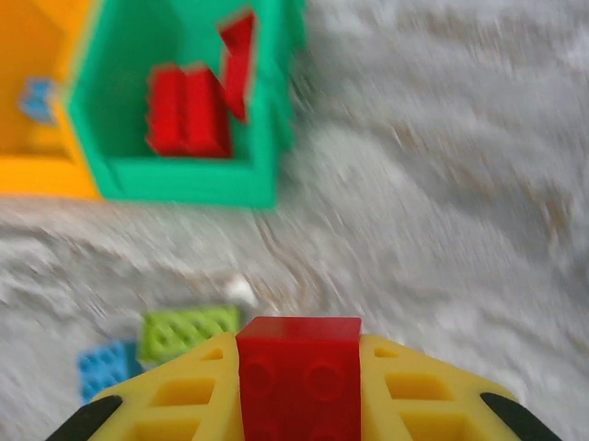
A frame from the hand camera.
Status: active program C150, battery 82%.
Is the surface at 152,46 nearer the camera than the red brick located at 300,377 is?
no
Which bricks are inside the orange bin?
A blue brick is in the orange bin.
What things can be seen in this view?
There are red, blue and lime green toy bricks, a green bin, an orange bin and a yellow gripper with black parts on a grey surface.
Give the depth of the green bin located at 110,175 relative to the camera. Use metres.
0.226 m
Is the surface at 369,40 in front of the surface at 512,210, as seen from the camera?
no
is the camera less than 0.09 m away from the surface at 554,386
no
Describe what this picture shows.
A yellow gripper holds a red toy brick above a grey, marbled surface, with more toy bricks and two colourful bins nearby.
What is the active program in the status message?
The active program is C150.
